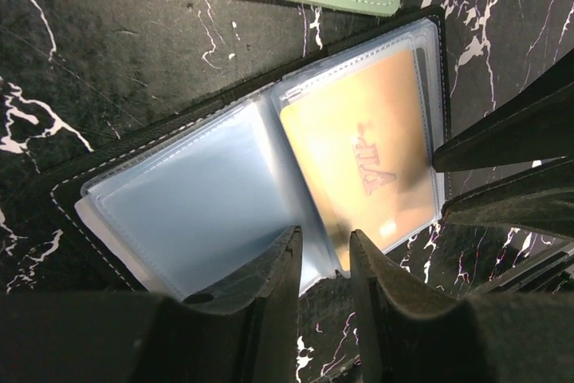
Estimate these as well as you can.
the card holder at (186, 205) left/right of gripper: left
